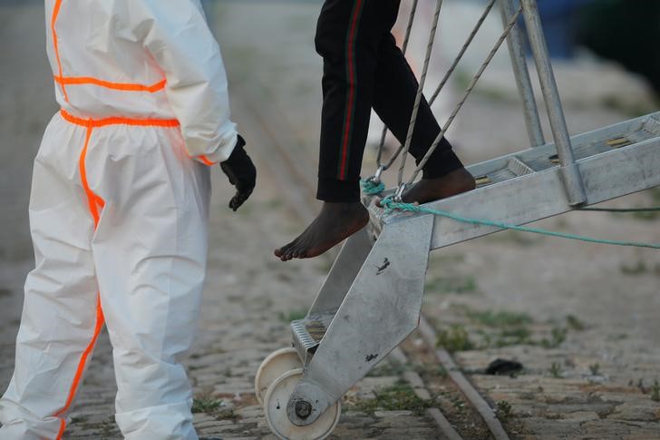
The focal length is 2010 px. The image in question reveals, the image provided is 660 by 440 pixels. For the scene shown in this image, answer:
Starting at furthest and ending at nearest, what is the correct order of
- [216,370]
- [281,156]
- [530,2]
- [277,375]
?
[281,156] → [216,370] → [277,375] → [530,2]

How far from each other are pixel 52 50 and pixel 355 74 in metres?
1.18

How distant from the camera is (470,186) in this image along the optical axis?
7.99 m

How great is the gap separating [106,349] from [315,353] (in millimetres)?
5007

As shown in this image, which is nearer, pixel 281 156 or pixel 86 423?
pixel 86 423

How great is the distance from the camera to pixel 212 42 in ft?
24.1

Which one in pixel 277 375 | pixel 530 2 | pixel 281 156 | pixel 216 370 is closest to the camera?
pixel 530 2

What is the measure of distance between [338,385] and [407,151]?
92 centimetres

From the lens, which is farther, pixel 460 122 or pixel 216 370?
pixel 460 122

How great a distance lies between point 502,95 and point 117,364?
25.1 meters

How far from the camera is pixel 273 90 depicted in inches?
1227

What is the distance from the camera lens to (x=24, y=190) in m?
21.6

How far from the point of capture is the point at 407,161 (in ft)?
70.1

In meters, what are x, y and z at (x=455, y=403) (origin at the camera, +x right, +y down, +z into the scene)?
(0.62, 0.90, 9.93)

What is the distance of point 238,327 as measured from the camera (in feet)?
43.6

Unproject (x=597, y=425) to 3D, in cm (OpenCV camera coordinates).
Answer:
(123, 95, 925)

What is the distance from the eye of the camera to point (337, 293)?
8.64 metres

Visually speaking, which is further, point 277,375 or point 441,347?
point 441,347

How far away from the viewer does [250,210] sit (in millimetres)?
19875

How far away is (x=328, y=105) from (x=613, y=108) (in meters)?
23.4

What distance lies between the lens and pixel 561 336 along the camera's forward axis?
41.5 ft

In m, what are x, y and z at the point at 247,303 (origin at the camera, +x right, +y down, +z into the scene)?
(-0.59, 0.60, 14.42)

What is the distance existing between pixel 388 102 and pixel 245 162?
2.55ft
